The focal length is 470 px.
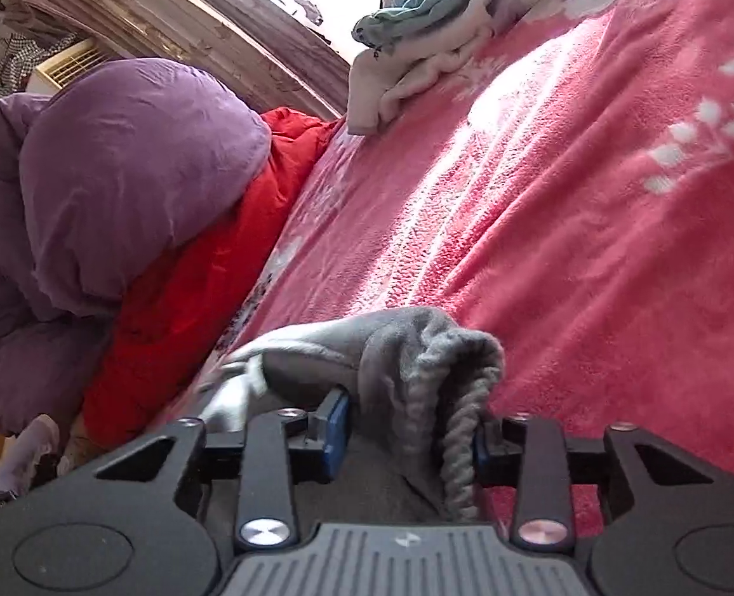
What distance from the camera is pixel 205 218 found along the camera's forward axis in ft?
2.156

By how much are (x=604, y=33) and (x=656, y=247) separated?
20.8cm

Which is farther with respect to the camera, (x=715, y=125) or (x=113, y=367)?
(x=113, y=367)

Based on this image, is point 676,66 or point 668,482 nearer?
point 668,482

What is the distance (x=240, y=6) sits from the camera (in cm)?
174.8

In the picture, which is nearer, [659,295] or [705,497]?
[705,497]

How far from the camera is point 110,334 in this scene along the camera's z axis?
779mm

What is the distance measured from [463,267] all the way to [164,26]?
220.0 cm

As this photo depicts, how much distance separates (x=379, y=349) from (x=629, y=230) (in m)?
0.107

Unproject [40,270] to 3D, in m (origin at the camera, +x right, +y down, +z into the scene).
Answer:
(-0.499, -0.038, 0.594)

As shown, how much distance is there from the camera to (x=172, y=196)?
2.011 ft

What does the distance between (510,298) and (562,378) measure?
53 mm

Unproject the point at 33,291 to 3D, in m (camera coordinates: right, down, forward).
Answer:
(-0.638, -0.007, 0.737)

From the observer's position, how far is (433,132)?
402mm

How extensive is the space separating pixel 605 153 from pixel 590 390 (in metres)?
0.119

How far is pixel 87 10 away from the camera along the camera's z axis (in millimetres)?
1720

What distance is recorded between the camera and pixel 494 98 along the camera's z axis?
0.339 m

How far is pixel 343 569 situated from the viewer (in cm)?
5.1

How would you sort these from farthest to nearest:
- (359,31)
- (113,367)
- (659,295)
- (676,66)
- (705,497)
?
(113,367) > (359,31) > (676,66) > (659,295) > (705,497)

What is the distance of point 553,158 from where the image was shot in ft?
0.736

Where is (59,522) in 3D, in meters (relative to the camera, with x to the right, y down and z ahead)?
(-0.046, 0.033, 0.053)

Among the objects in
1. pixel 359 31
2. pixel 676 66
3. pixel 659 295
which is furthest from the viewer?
pixel 359 31

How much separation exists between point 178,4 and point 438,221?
207.5 centimetres
